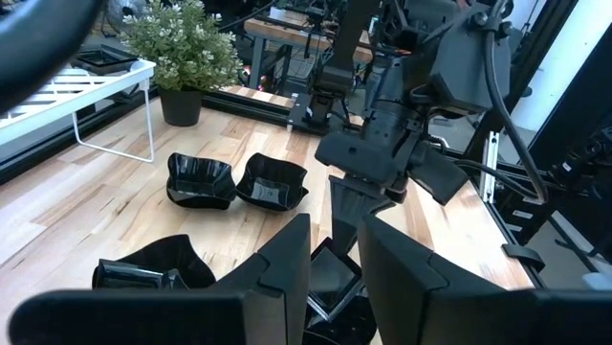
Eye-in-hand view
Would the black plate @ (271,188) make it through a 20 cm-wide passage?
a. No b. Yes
b
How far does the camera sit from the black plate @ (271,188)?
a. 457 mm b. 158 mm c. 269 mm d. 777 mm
a
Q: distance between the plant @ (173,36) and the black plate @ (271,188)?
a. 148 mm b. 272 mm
b
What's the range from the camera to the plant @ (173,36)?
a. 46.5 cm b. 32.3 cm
a
